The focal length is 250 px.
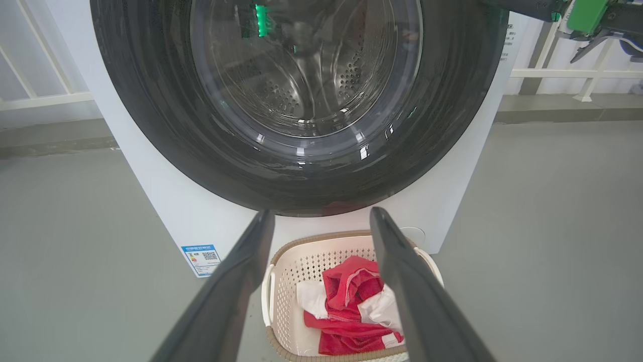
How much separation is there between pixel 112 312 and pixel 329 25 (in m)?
0.753

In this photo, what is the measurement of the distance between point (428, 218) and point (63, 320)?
882 millimetres

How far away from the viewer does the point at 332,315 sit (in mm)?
459

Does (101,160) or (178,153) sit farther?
(101,160)

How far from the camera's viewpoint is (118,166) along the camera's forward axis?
110.3cm

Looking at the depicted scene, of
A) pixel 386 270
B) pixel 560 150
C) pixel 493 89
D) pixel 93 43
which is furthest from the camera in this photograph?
pixel 560 150

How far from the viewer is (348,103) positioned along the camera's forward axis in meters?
0.408

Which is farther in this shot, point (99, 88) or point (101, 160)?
point (101, 160)

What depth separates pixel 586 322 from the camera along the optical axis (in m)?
0.509

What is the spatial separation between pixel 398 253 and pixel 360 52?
365 mm

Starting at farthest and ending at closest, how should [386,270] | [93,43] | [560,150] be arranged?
[560,150]
[93,43]
[386,270]

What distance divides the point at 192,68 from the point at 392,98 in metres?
0.298

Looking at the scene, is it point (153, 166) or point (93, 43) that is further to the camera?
point (153, 166)

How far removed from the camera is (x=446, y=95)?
0.341 meters

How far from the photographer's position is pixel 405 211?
0.524 metres

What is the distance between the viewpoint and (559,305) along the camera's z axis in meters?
0.542

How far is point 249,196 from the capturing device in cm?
41.4

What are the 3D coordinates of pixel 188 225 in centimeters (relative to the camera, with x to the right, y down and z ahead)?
(-27.2, 6.1, 49.0)

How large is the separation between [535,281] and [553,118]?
4.109ft

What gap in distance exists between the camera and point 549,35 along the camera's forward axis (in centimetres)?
126.8

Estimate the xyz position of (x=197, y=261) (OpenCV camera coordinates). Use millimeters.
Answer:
(-290, 151, 561)

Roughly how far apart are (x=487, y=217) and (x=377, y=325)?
21.97 inches

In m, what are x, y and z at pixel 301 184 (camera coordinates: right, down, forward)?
(-0.037, -0.018, 0.419)
